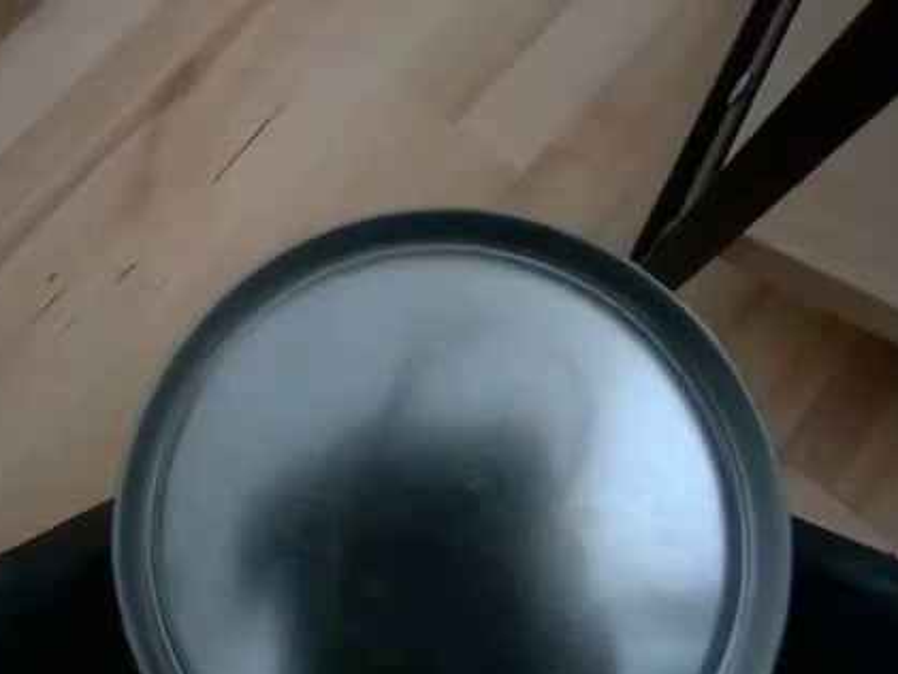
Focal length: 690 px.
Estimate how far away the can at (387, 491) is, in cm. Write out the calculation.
Physical span ≈ 7.1 cm
Endpoints: (118, 491), (775, 491)
Span in pixels = 775 − 118 = 657 px
Distance from the camera = focal length × physical span ÷ span in pixels = 690 × 7.1 ÷ 657 = 7.5 cm
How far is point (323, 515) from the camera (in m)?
0.07
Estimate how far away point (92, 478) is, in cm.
16.9
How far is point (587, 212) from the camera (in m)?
0.18
